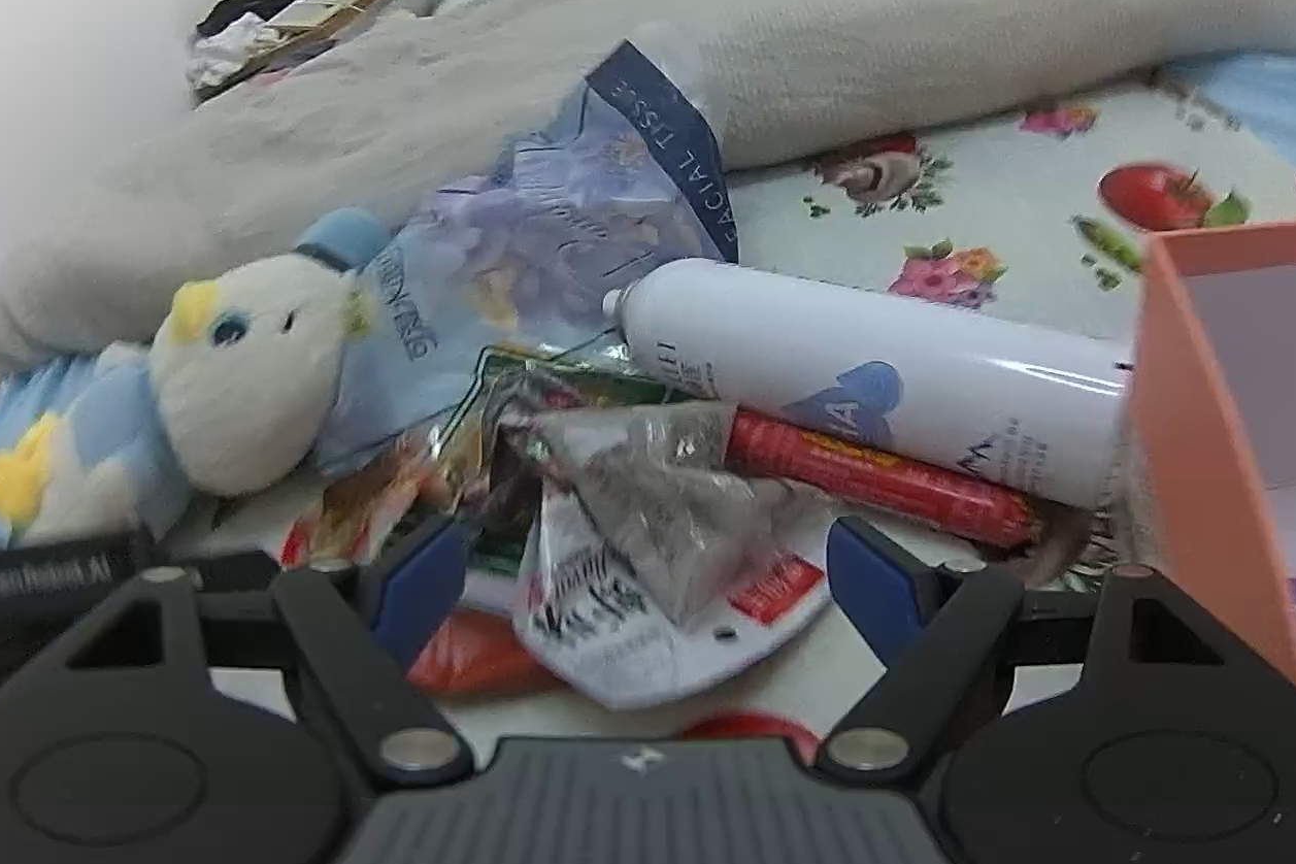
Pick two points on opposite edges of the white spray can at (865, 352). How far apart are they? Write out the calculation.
Real span ≈ 5.5 cm
Edge pixels: (846, 439), (879, 294)
Apparent span = √((879 - 846)² + (439 - 294)²) = 149 px
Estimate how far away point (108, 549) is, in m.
0.153
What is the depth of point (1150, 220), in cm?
32.9
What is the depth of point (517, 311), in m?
0.380
